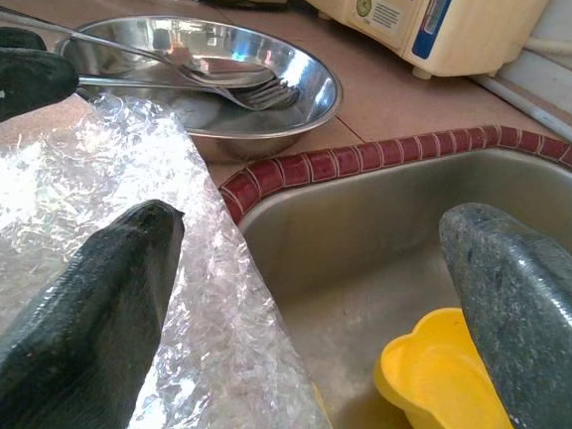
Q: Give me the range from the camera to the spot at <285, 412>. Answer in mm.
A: roughly 90mm
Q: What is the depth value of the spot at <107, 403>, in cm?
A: roughly 6.2cm
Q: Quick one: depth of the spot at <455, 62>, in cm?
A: roughly 32.1cm
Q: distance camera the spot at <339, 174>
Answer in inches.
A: roughly 9.6in
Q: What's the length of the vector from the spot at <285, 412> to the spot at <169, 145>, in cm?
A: roughly 10.5cm
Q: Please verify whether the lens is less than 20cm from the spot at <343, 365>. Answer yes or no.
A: no
